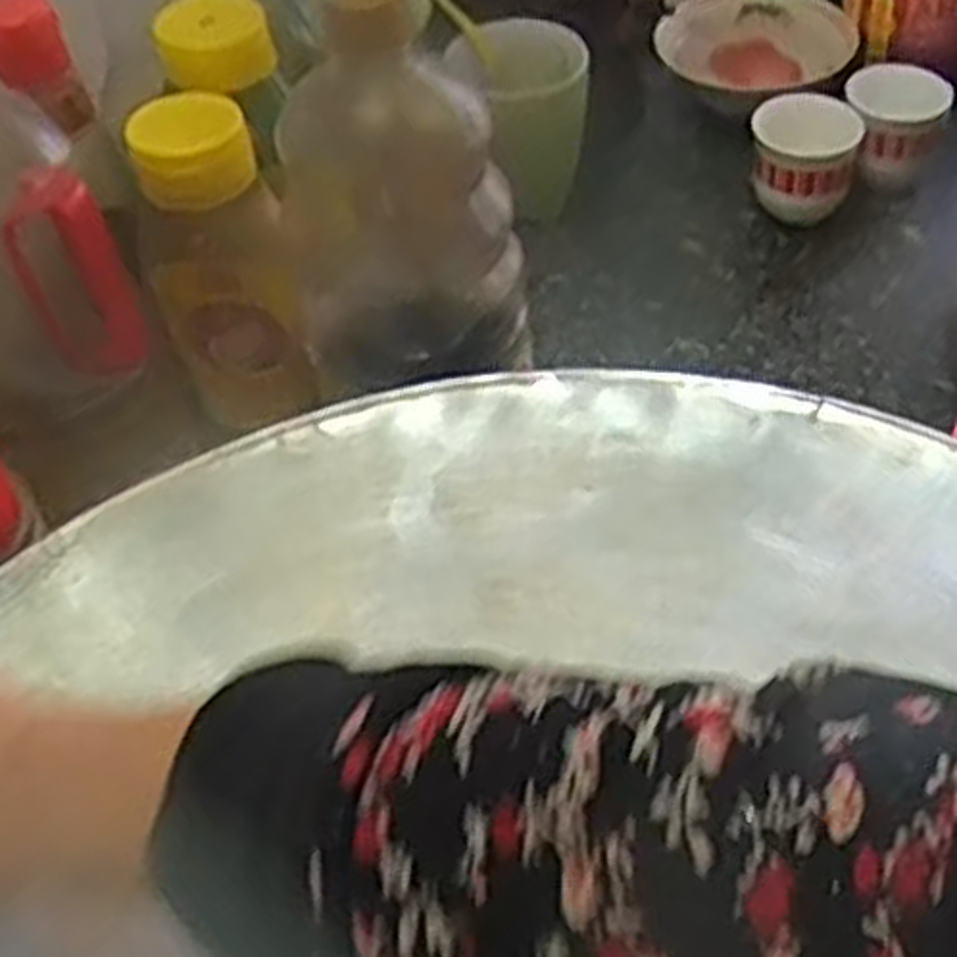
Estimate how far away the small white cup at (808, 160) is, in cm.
88.7
